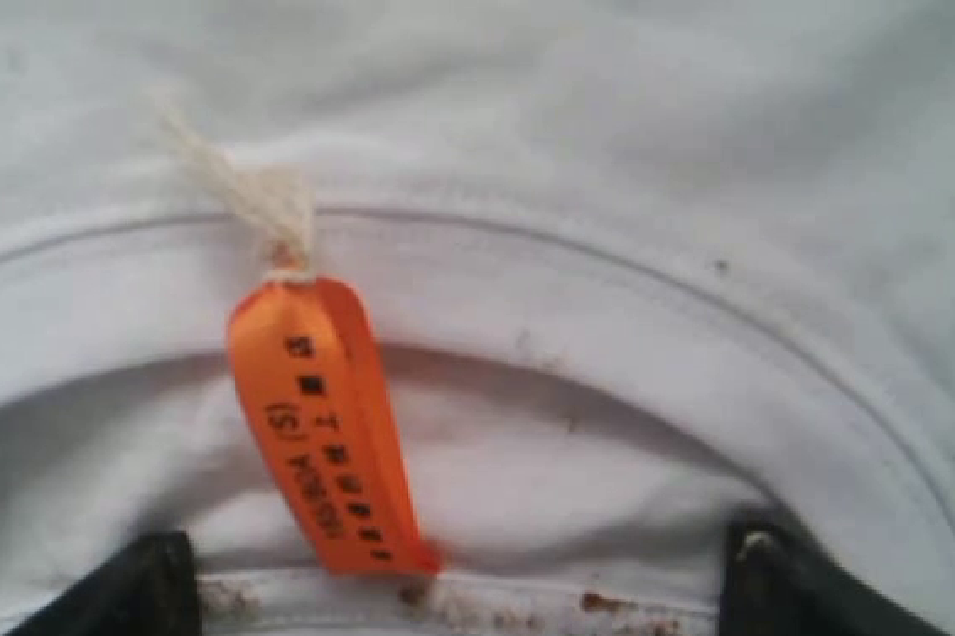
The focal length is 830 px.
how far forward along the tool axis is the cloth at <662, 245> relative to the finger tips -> ~0.7 centimetres
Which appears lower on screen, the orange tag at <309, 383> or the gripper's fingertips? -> the gripper's fingertips
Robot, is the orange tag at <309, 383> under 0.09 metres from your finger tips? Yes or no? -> yes
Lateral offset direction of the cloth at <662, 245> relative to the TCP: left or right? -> right
